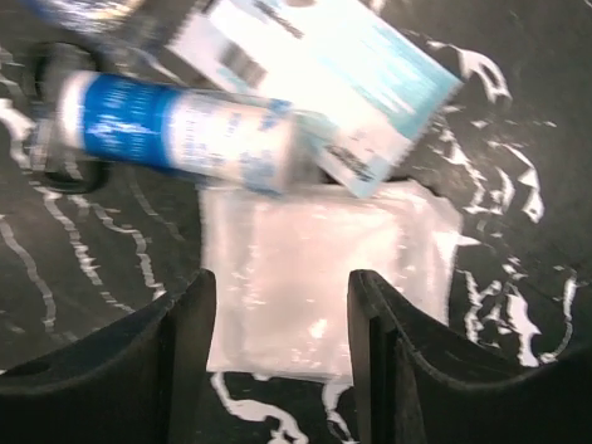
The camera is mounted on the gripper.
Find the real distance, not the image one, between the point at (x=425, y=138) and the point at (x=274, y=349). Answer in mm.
115 mm
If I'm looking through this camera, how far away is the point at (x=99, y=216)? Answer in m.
0.221 m
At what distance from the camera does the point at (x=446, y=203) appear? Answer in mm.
207 mm
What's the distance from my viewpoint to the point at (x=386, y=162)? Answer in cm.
19.7 cm
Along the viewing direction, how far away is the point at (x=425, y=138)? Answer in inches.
8.0 in
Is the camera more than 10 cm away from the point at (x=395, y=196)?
Yes
